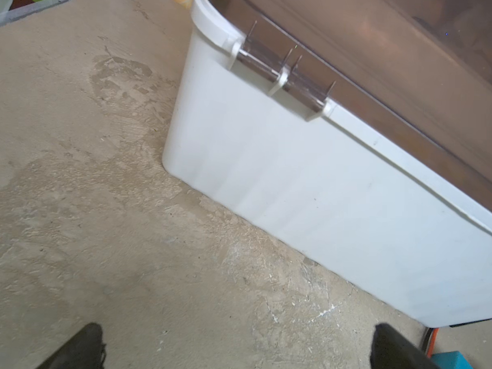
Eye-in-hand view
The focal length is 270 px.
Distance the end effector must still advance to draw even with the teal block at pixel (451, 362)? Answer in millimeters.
85
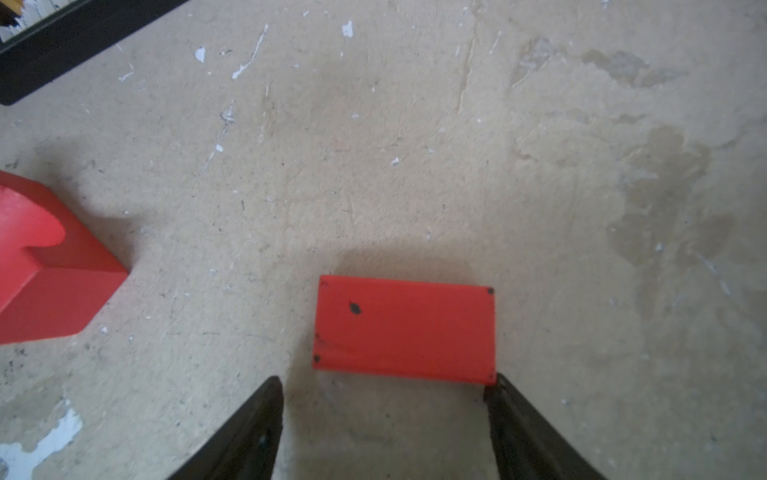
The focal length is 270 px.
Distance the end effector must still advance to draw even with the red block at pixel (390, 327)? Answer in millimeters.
5
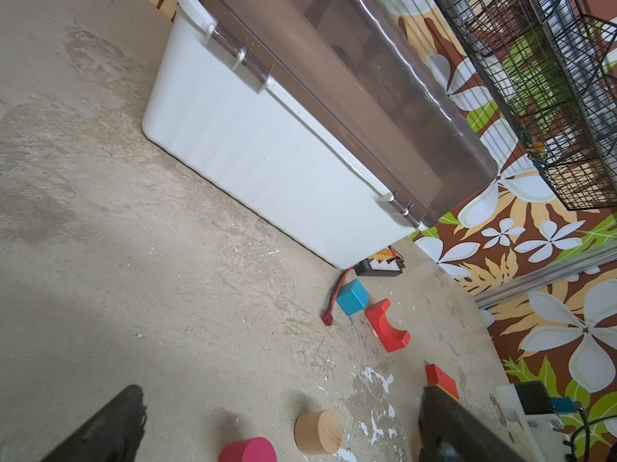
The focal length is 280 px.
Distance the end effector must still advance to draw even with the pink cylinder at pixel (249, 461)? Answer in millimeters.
42
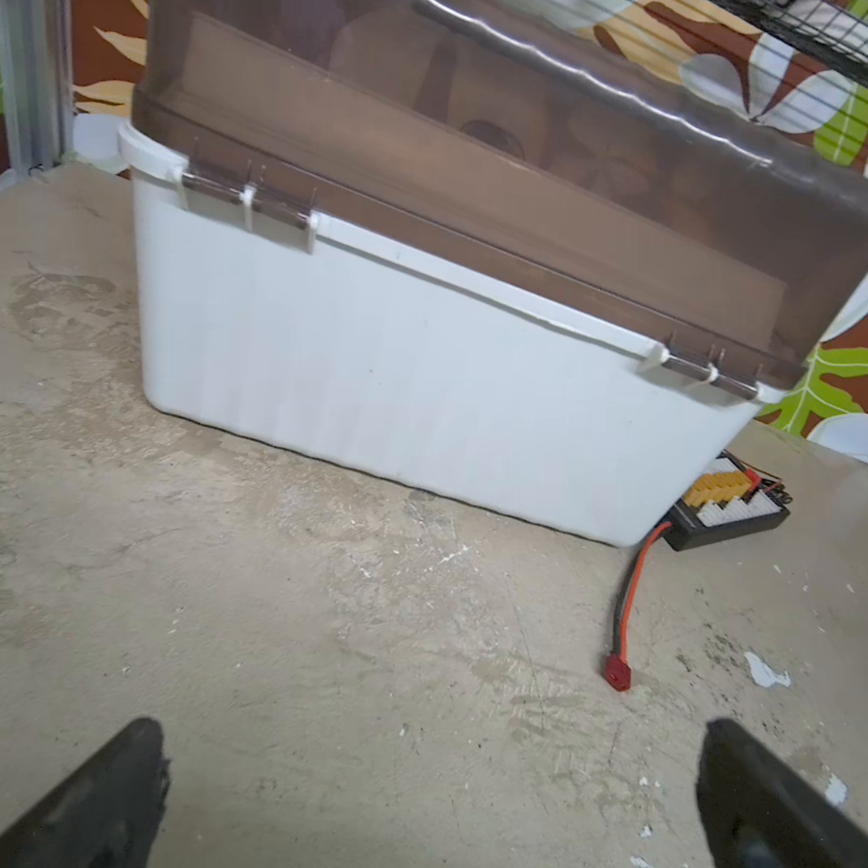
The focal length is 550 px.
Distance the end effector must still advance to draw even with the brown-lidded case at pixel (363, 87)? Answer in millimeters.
179
